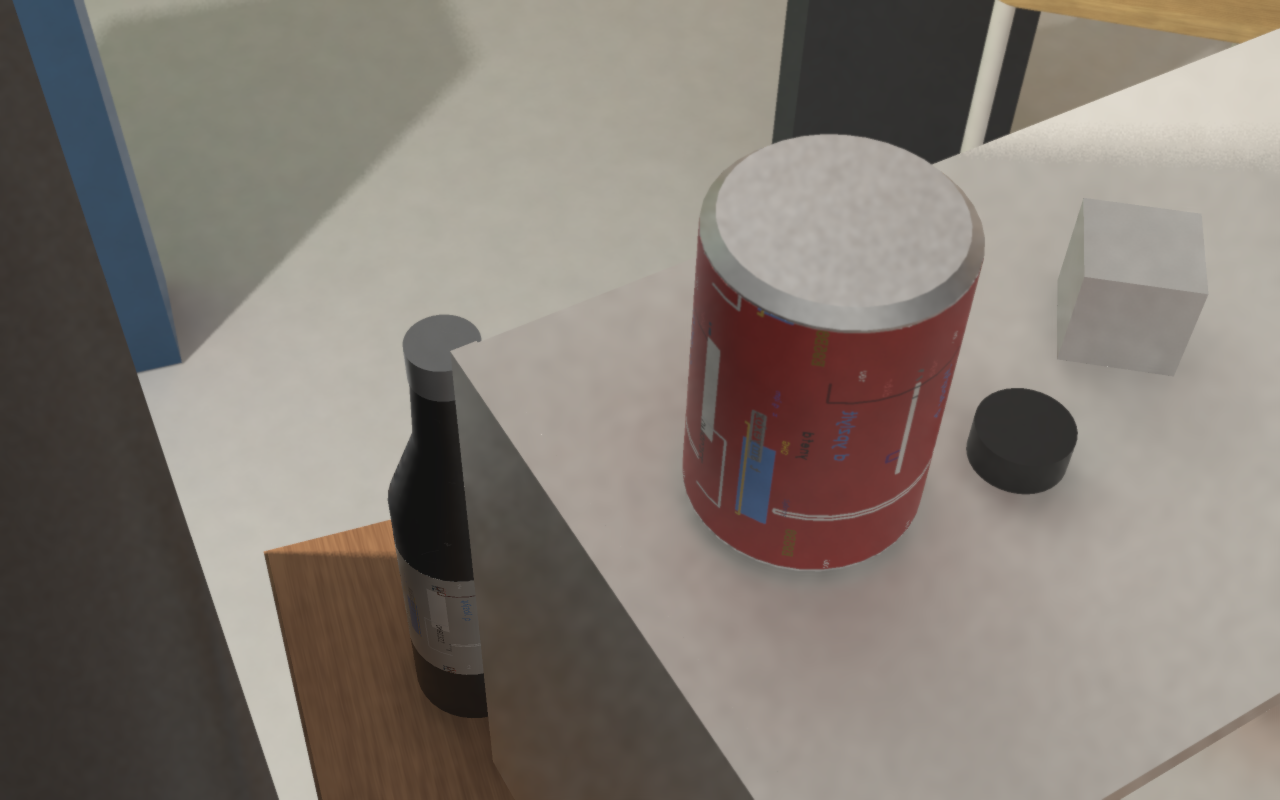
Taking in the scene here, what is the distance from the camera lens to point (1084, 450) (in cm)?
48.8

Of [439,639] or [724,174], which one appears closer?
[724,174]

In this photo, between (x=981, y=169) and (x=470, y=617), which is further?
(x=470, y=617)

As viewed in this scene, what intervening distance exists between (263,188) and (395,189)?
20.4cm

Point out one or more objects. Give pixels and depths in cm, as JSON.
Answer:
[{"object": "cap", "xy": [1021, 440], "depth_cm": 47.2}, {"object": "cube", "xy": [1131, 287], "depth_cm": 48.5}]

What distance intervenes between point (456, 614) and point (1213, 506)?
1.079 feet

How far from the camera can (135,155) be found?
2.423m

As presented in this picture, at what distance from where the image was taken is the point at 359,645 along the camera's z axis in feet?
2.504

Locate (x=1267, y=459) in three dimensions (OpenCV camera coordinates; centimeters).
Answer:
(19.9, 1.9, 48.8)

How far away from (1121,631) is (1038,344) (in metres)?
0.114

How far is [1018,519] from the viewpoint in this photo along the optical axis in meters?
0.470

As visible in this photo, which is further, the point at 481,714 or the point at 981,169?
the point at 481,714

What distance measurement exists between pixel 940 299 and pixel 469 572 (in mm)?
321

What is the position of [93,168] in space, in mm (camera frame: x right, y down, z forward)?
(-660, -279, 1852)

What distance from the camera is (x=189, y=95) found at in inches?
99.41

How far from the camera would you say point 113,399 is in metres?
0.563

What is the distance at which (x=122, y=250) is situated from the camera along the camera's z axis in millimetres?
1955

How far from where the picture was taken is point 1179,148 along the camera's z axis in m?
0.589
